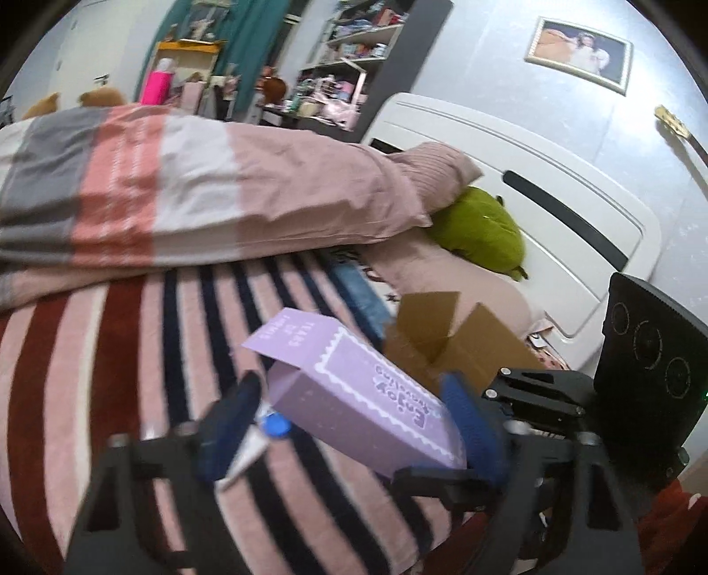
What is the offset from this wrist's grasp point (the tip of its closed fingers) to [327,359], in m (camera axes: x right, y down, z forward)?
(-0.009, -0.014, -0.038)

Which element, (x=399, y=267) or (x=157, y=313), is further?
(x=399, y=267)

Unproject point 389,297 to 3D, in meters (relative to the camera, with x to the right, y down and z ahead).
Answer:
(0.084, -0.003, 0.612)

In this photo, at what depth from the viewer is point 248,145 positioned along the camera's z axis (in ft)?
1.592

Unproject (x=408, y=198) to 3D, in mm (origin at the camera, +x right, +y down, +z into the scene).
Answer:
(128, -230, 582)

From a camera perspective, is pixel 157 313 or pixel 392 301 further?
pixel 392 301

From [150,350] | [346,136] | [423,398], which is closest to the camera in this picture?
[423,398]

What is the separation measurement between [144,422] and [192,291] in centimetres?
24.7

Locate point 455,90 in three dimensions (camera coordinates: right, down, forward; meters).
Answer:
(0.535, -1.092, 1.026)

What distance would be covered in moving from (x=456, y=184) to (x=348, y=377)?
2.396ft

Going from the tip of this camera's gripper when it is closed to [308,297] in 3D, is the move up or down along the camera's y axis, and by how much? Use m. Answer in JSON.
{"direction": "up", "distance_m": 0.038}

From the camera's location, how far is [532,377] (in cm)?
15.2

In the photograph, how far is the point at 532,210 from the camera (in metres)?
0.717

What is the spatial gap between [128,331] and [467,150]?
1.181 m

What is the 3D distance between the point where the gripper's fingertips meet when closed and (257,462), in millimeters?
211

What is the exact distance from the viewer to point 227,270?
48.5 centimetres

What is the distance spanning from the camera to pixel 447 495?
8.0 centimetres

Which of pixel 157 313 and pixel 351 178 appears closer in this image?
pixel 157 313

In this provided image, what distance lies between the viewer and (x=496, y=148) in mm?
802

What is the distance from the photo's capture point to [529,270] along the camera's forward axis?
73.6 cm

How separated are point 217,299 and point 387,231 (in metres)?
0.397

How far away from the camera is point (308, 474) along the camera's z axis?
0.255 meters

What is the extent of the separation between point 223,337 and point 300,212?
10.88 inches

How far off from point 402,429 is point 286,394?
0.045 m

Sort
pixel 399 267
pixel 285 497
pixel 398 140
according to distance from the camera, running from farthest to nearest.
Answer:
pixel 398 140 > pixel 399 267 > pixel 285 497

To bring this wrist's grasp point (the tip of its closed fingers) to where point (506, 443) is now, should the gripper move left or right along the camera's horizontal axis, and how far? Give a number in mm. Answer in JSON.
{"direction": "right", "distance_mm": 51}

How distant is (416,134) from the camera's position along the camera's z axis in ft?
3.601
